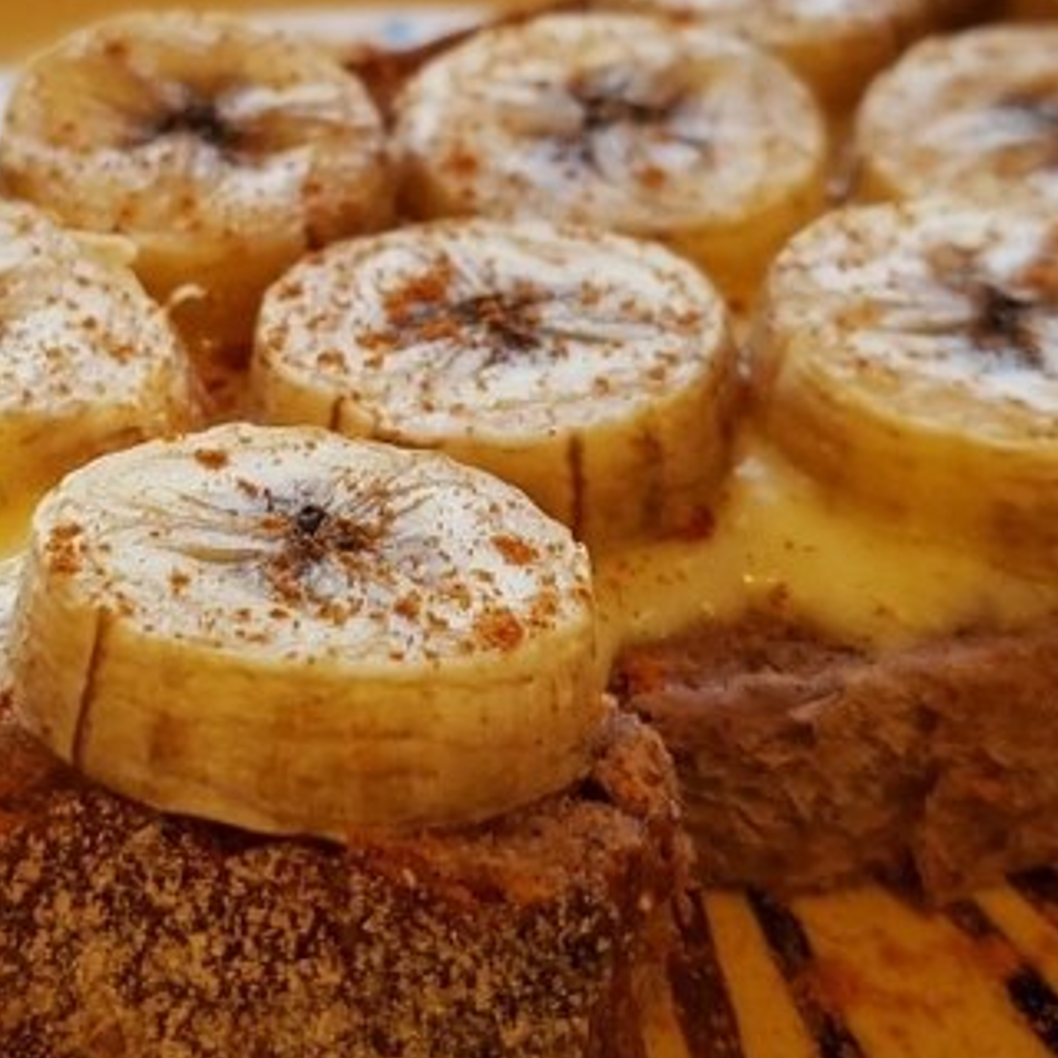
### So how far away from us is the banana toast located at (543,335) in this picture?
25.7 cm

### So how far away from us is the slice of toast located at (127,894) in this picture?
22.3 cm

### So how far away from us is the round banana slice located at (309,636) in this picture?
21.7 cm

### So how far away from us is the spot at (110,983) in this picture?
22.5 cm

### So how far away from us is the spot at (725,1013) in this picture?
24.0 cm

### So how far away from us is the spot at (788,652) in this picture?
25.0 cm

